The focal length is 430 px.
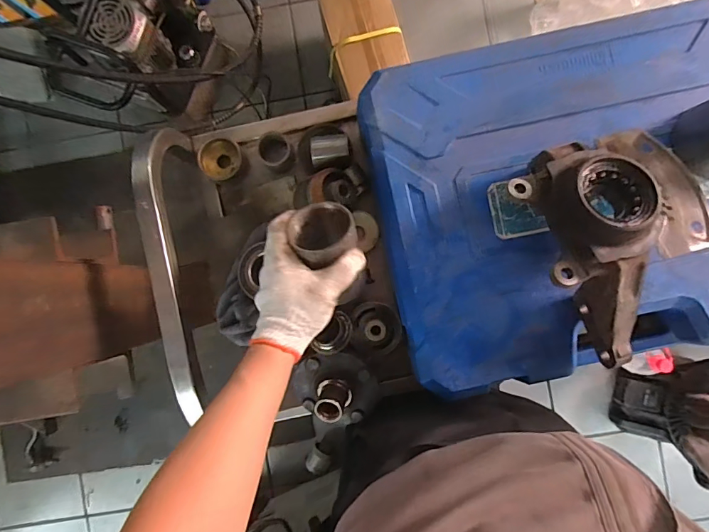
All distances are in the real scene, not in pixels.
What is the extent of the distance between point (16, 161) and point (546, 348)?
1.694m

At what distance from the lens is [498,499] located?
29.7 centimetres

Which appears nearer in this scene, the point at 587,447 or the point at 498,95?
the point at 587,447

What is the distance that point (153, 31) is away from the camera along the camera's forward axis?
1061 mm

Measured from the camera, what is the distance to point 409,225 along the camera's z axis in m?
0.503

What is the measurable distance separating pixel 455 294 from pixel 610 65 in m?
0.343

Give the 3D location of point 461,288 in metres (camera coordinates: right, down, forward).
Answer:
(0.127, 0.026, 0.504)

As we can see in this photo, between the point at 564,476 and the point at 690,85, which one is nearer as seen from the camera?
the point at 564,476

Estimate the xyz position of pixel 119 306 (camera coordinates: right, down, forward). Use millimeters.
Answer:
(-311, 53, 564)

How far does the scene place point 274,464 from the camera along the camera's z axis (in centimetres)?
135.2

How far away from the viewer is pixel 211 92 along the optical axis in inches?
53.48

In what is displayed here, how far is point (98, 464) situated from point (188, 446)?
1.295m

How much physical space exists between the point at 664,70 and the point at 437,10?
1098 mm

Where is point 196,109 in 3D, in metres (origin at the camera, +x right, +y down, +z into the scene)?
(-0.491, -0.488, 1.328)

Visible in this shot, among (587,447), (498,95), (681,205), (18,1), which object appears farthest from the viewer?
(18,1)

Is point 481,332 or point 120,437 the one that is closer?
point 481,332

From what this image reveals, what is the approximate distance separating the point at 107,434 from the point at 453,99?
4.593 ft

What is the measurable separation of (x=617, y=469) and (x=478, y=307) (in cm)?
22.7

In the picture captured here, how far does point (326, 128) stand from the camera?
643mm

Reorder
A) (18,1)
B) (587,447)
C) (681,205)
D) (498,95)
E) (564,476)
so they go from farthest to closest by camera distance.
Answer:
(18,1) > (498,95) > (681,205) > (587,447) > (564,476)

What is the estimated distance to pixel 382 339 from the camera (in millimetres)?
562

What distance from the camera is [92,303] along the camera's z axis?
521 millimetres

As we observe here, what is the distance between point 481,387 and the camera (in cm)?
50.8
